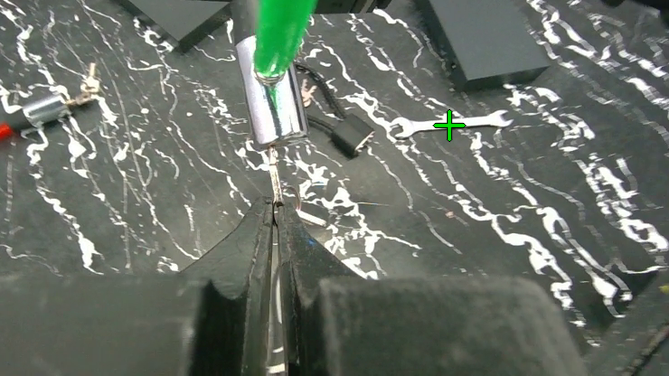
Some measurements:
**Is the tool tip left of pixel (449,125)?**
Yes.

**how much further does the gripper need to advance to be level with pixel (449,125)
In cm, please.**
About 22 centimetres.

